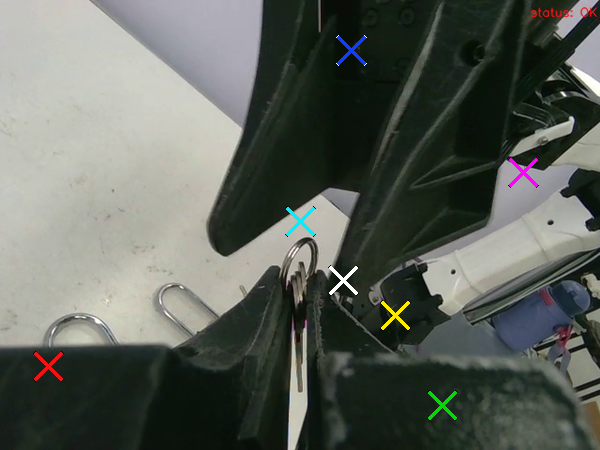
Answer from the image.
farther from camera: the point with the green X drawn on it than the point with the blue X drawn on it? no
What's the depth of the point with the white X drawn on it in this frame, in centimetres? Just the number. 11.0
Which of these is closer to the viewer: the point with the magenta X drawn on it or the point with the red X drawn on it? point with the red X drawn on it
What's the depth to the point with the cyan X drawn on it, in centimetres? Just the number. 68.8
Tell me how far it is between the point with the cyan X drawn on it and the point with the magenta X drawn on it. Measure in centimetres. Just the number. 40.2
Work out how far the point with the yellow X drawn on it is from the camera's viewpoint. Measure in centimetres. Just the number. 51.3
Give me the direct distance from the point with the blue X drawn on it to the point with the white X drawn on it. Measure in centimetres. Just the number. 10.0
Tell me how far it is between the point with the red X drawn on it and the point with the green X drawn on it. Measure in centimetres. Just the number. 3.2
